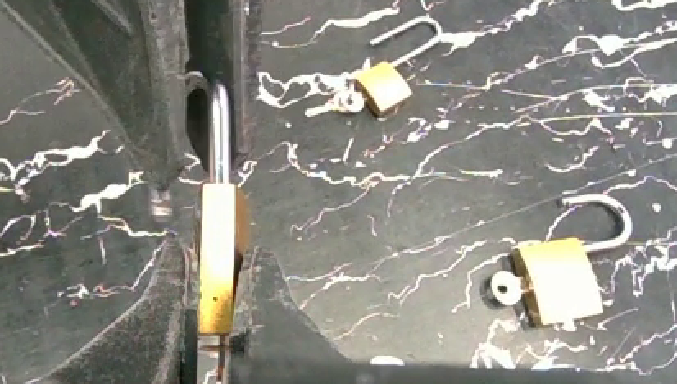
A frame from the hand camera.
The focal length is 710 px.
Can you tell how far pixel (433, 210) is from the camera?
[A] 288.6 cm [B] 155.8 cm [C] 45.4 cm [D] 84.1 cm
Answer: C
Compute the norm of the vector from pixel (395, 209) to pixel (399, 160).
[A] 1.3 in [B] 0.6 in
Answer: A
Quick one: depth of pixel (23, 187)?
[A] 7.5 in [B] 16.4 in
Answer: B
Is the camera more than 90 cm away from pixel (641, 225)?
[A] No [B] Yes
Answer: A
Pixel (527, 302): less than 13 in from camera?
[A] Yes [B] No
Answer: B
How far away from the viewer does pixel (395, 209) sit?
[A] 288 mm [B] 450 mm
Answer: B
